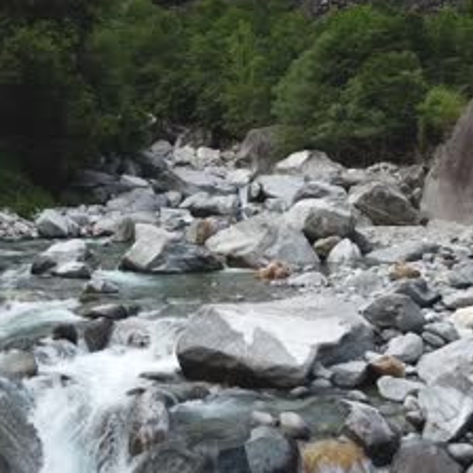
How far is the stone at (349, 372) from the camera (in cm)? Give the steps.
Opposite edges: (330, 373), (367, 373)
Physical span ≈ 38.8 cm
Apparent span = 367 − 330 = 37 px
Focal length ≈ 870 px
Depth = focal length × physical span ÷ apparent span = 870 × 38.8 ÷ 37 = 912.3 cm
